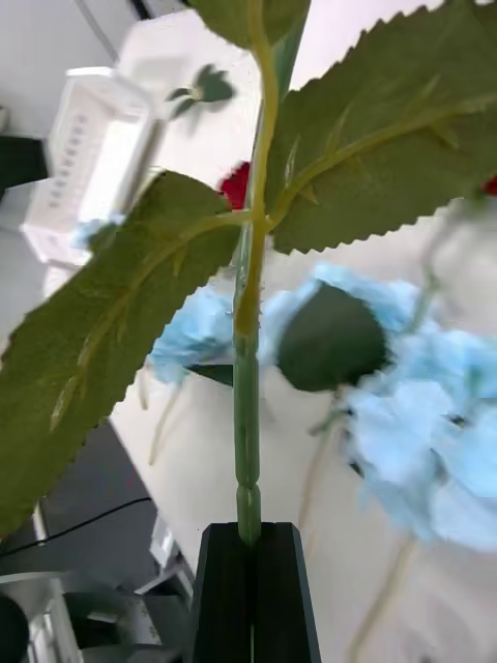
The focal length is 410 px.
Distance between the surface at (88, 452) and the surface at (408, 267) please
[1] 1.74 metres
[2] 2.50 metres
[2]
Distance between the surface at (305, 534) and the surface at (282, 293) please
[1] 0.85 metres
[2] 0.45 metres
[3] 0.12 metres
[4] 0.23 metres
[4]
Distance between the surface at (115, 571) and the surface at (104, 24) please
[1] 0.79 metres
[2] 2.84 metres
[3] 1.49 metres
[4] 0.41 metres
[2]
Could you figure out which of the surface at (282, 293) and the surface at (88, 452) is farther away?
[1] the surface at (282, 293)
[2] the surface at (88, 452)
[2]
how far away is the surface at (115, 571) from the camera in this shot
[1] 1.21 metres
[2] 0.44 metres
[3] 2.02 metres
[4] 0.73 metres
[3]
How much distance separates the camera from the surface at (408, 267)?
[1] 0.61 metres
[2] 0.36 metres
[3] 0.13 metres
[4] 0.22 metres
[2]
